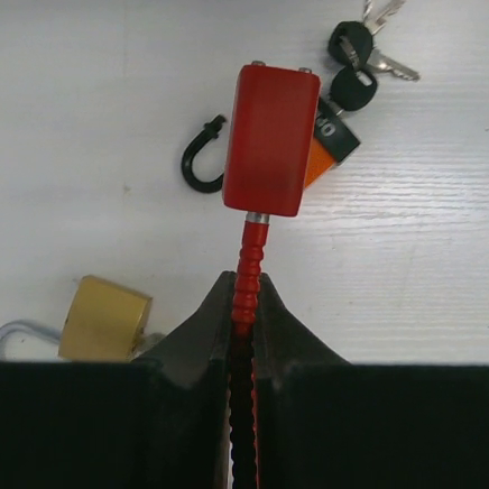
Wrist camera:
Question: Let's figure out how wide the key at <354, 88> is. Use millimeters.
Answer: Close to 24 mm.

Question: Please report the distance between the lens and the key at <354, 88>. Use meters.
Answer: Approximately 0.227 m.

